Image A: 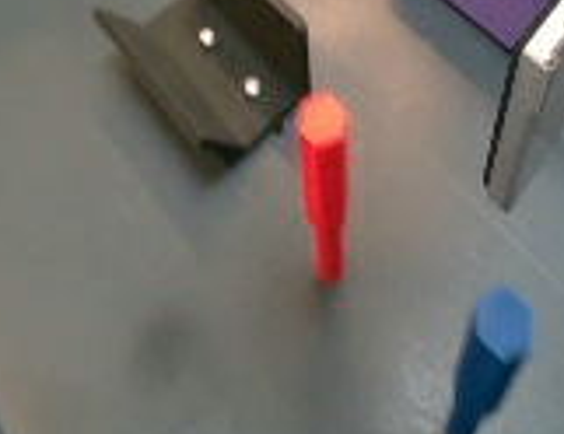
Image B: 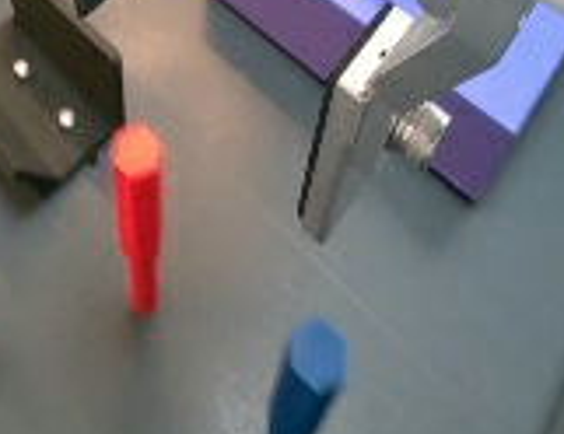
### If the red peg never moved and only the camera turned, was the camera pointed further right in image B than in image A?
yes

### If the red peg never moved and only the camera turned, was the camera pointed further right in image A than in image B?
no

